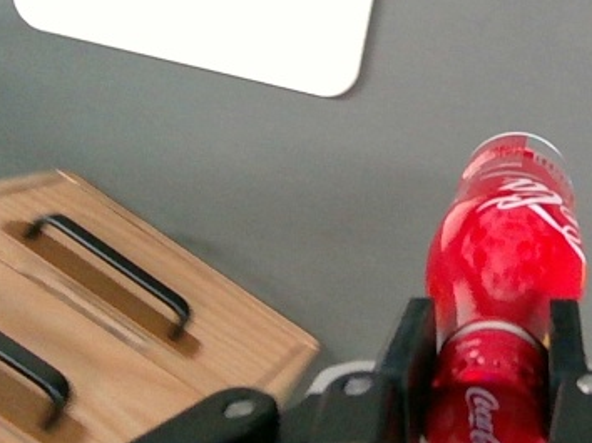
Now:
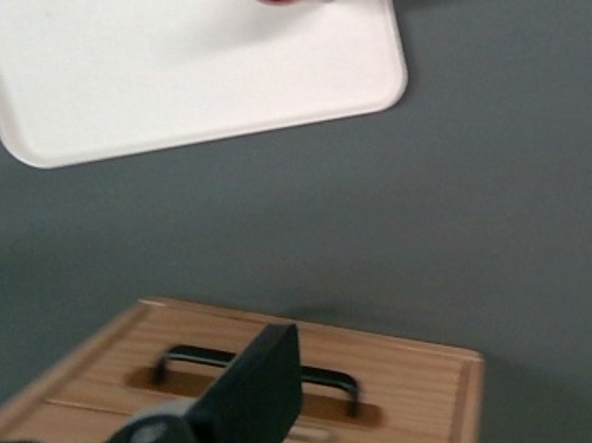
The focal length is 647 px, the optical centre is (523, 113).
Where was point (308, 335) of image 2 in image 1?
[179, 260]
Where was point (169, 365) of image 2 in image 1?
[46, 229]
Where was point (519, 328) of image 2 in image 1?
[362, 336]
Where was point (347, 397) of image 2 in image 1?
[176, 321]
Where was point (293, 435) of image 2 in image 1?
[114, 330]
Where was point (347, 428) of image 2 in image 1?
[162, 347]
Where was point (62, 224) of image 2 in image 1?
[27, 81]
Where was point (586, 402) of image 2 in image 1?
hidden
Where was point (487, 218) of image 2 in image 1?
[374, 226]
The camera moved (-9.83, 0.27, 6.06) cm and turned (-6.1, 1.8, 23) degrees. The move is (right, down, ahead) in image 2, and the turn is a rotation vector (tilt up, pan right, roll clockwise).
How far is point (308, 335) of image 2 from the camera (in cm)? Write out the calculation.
In image 1: (179, 260)
Lens distortion: small
Corrected for the turn = (179, 260) rotated by (6.1, -1.8, -23) degrees = (234, 317)
Parallax in x = 234 - 308 = -74 px
Pixels from centre = 234 - 523 = -289 px
Depth = (focal length * move right - pixels from centre * move ahead) / parallax = (647 * (-9.83) - (-289) * 6.06) / (-74) = (-6360.01 - (-1751.34)) / (-74) = -4608.67 / (-74) = 62.3 cm
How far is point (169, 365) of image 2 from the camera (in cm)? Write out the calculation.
In image 1: (46, 229)
Lens distortion: too large to triangulate
Depth: about 52.4 cm
